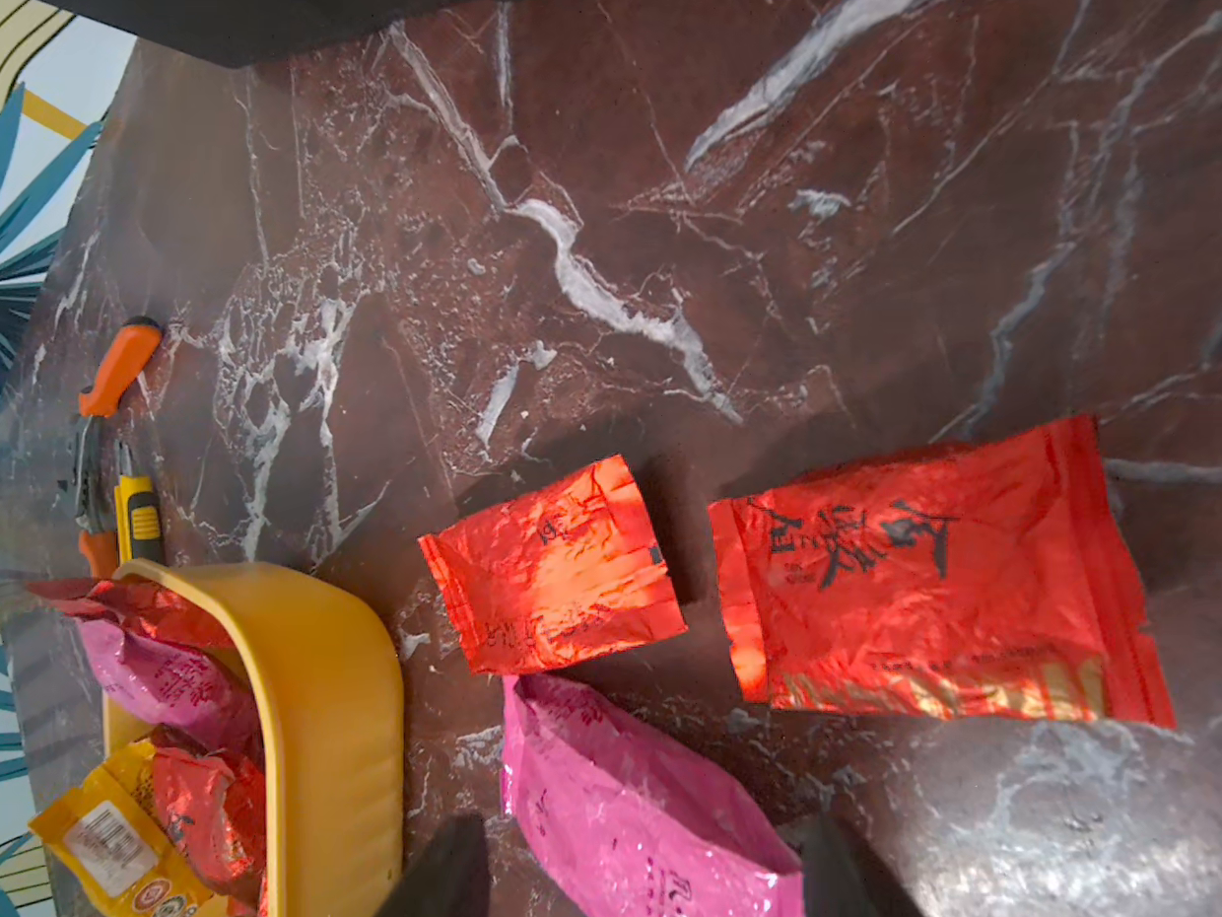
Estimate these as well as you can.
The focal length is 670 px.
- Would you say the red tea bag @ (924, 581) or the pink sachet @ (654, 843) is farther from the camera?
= pink sachet
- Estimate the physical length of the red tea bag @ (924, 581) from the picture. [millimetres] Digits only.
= 87
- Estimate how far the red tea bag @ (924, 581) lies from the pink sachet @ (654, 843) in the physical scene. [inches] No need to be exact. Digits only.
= 4
